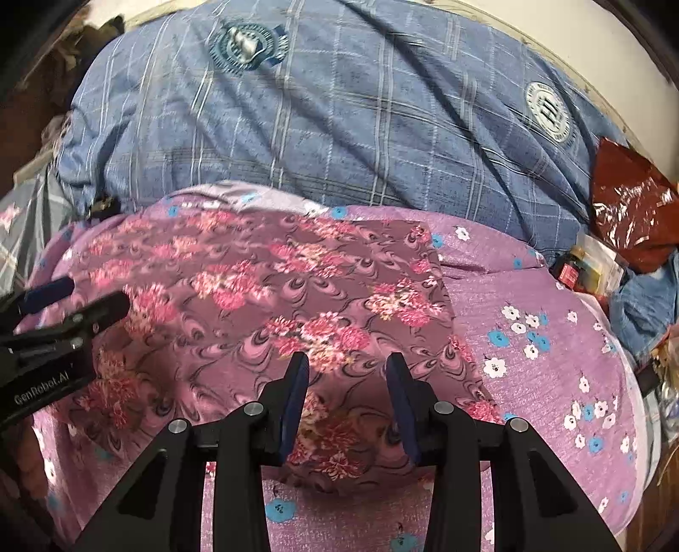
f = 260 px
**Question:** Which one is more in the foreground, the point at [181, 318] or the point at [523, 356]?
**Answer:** point at [181, 318]

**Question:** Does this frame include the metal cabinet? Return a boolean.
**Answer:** false

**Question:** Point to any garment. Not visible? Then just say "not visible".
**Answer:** [263, 306]

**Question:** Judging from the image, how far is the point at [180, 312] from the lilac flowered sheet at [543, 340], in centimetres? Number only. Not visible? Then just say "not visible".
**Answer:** 38.7

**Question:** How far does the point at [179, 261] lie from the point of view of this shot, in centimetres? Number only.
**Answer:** 23.2

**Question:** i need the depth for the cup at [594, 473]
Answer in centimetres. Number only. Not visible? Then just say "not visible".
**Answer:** not visible

